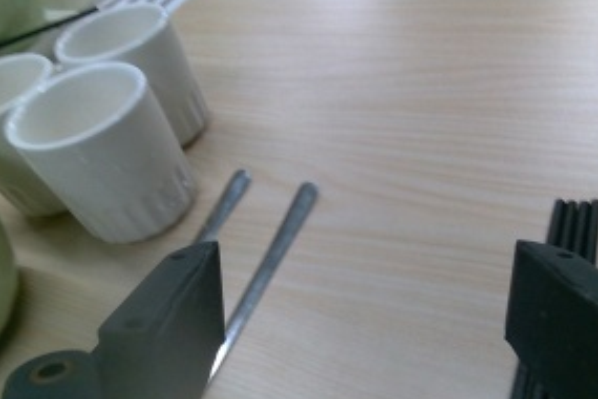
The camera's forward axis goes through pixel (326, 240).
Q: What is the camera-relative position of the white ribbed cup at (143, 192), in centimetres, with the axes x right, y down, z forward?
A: [-8.5, -2.2, 21.2]
